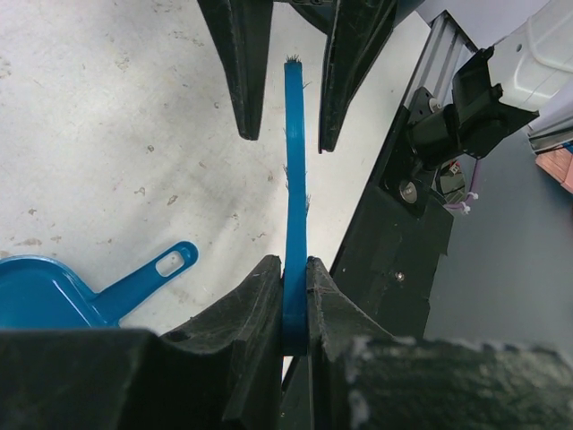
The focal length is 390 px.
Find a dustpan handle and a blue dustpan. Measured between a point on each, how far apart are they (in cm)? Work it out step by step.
Dustpan handle: at (129, 291), depth ≈ 25.7 cm
Blue dustpan: at (23, 293), depth ≈ 23.6 cm
Offset in the image plane ≈ 5.6 cm
Depth offset = 25.7 - 23.6 = 2.1 cm
Total distance = √(offset in the image plane² + depth offset²) = √(5.6² + 2.1²) = 6.0 cm
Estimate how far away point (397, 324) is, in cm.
40.6
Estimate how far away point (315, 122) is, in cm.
42.0
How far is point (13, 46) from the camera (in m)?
0.272
